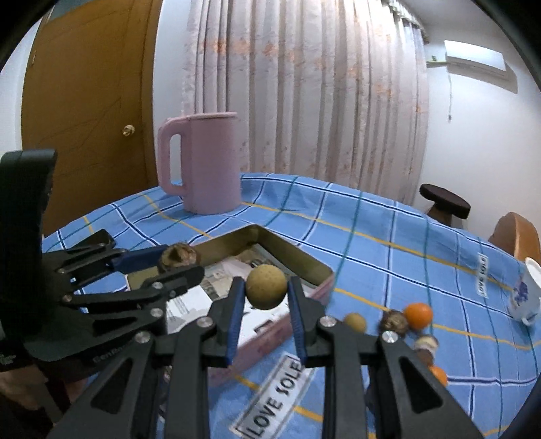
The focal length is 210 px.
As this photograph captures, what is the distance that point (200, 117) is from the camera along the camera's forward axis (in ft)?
1.097

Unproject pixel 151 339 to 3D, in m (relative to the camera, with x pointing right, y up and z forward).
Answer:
(-0.044, -0.042, 0.064)

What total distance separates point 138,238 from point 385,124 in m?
1.885

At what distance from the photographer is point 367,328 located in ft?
0.639

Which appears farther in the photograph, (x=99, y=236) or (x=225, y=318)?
(x=99, y=236)

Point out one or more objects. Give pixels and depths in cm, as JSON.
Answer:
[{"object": "checked tabletop", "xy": [389, 243], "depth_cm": 33.2}, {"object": "round tan fruit", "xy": [266, 286], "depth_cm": 11.0}]

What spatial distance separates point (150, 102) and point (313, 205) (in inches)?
37.81

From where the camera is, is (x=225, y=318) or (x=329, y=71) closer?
(x=225, y=318)

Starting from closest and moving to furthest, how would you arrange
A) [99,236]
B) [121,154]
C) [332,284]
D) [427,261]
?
[332,284], [427,261], [99,236], [121,154]

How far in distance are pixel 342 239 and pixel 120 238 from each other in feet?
1.369

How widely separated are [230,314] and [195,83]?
100.2 cm

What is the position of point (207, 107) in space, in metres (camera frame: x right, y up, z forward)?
(-0.263, 0.579, 0.819)

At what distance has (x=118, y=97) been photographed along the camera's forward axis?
0.648 metres

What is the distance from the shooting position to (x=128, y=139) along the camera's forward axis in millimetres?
795

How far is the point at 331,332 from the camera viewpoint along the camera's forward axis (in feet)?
0.236

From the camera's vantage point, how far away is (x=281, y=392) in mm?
139

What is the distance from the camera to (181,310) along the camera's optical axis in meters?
0.213

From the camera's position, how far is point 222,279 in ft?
0.862
